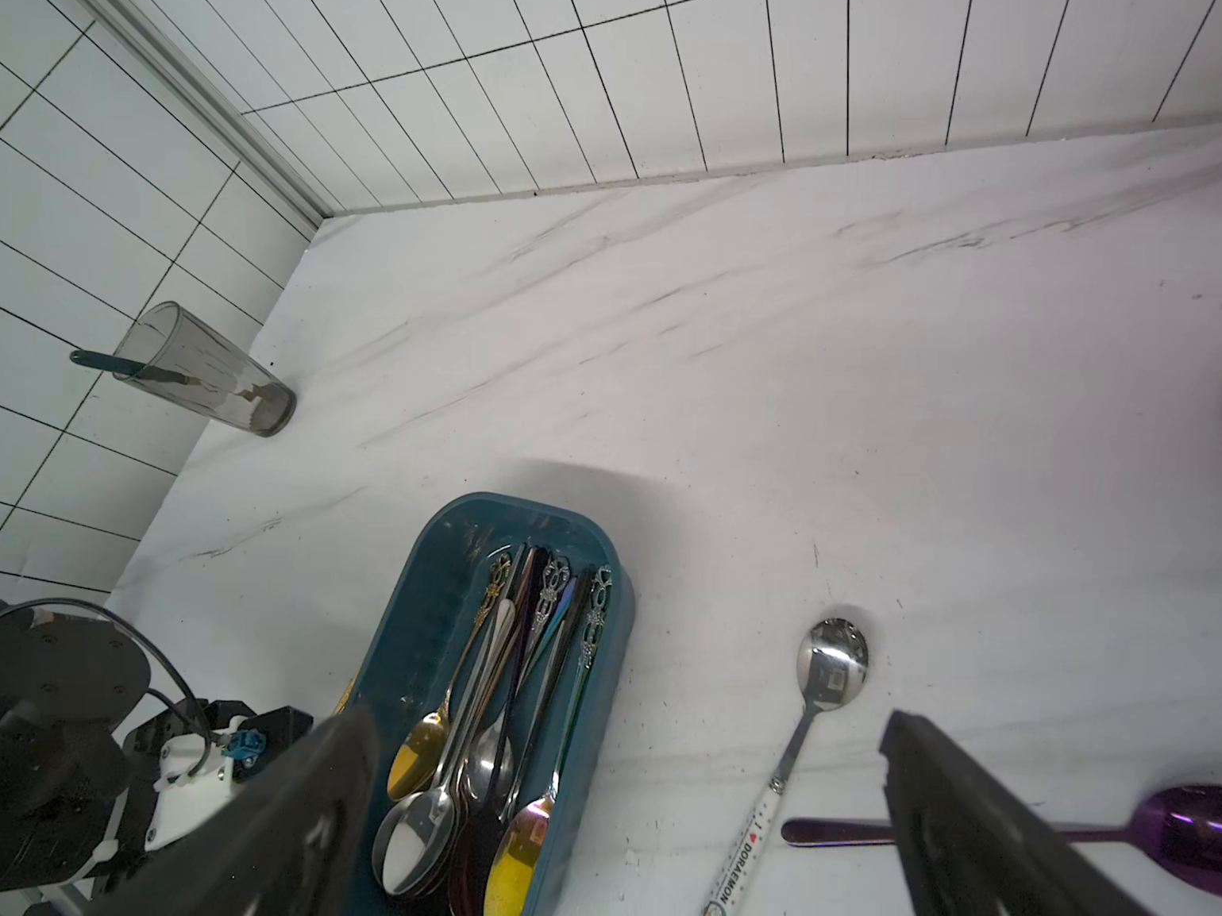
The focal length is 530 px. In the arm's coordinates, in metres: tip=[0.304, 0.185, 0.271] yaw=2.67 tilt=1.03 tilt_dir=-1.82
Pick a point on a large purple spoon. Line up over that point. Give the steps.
Large purple spoon: pixel (1221, 838)
Spot straight below the gripper: (778, 765)
Offset right in the image ≈ 0.178 m
Offset up in the image ≈ -0.023 m
Image right, in the arm's axes = (cos(yaw), sin(yaw)) = (cos(2.67), sin(2.67)) = (-0.891, 0.454)
Image up, in the arm's axes = (-sin(yaw), cos(yaw)) = (-0.454, -0.891)
Move = offset right × image right + offset up × image up = 0.178 × (-0.891, 0.454) + (-0.023) × (-0.454, -0.891) = (-0.148, 0.101) m
New position = tip + move = (0.304, 0.185) + (-0.148, 0.101) = (0.156, 0.286) m
Distance to move = √((-0.148)² + 0.101²) = 0.179 m
Already lined up (within 0.02 m)? 0.179 ≥ 0.02, so no
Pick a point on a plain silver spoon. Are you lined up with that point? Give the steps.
Plain silver spoon: pixel (834, 652)
Spot straight below the gripper: (778, 765)
Offset right in the image ≈ 0.039 m
Offset up in the image ≈ 0.050 m
Image right, in the arm's axes = (cos(yaw), sin(yaw)) = (cos(2.67), sin(2.67)) = (-0.891, 0.454)
Image up, in the arm's axes = (-sin(yaw), cos(yaw)) = (-0.454, -0.891)
Move = offset right × image right + offset up × image up = 0.039 × (-0.891, 0.454) + 0.050 × (-0.454, -0.891) = (-0.057, -0.027) m
New position = tip + move = (0.304, 0.185) + (-0.057, -0.027) = (0.247, 0.158) m
Distance to move = √((-0.057)² + (-0.027)²) = 0.063 m
Lined up (within 0.02 m)? 0.063 ≥ 0.02, so no
